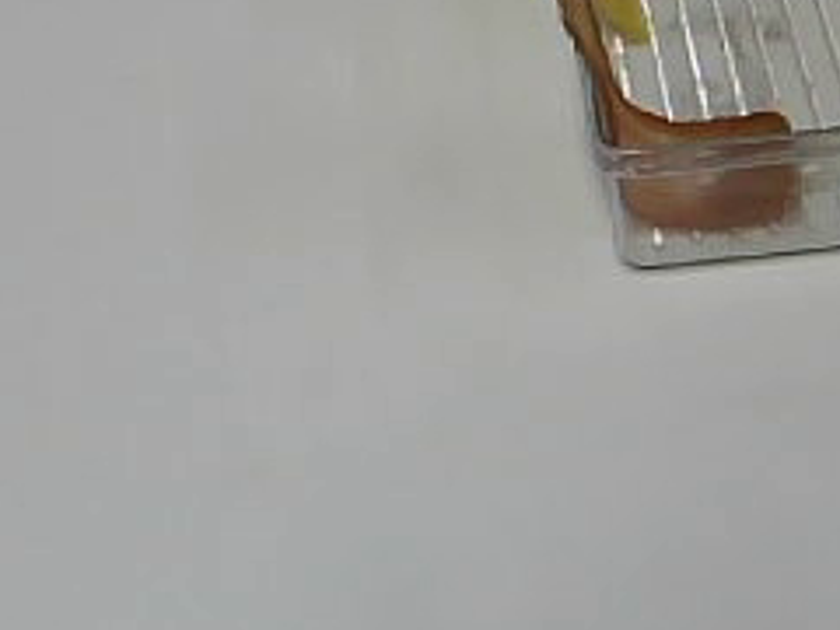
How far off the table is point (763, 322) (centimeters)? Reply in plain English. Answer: Measured up from the table, point (763, 322) is at 0.0 cm.
